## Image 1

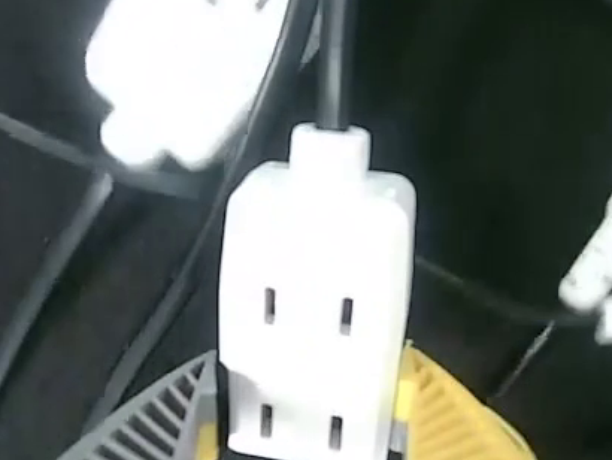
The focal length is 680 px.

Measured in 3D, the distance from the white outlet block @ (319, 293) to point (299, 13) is 5 cm.
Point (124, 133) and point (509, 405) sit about 9 cm from each other.
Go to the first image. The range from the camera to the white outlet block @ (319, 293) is 11 cm.
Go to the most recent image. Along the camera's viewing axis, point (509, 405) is 14 cm out.
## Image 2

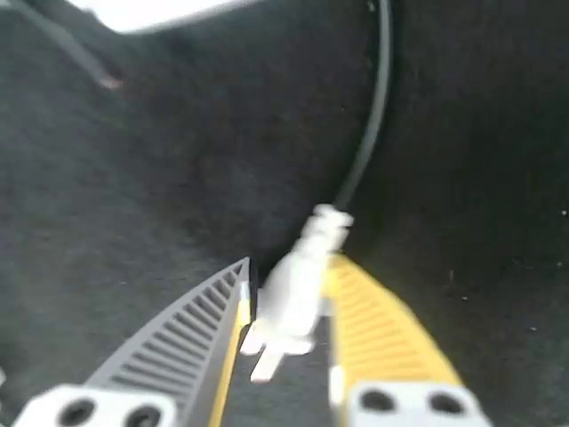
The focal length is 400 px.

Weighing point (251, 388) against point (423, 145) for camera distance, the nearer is point (423, 145).
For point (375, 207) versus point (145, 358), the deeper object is point (375, 207).
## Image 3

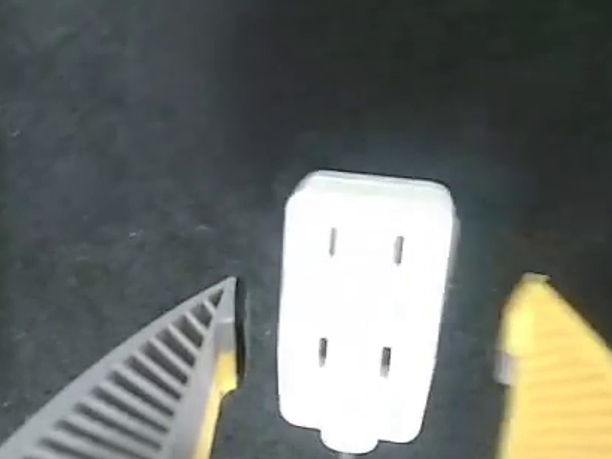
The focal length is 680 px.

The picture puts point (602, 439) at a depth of 9 cm.
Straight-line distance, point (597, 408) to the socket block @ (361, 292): 4 cm.
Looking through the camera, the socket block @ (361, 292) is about 13 cm away.
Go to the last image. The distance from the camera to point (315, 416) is 13 cm.
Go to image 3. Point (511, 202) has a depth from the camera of 14 cm.
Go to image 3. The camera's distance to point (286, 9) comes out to 13 cm.
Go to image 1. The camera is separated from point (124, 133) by 12 cm.
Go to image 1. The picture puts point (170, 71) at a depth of 12 cm.
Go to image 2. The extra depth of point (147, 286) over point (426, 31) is 3 cm.
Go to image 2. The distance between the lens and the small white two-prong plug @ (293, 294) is 11 cm.
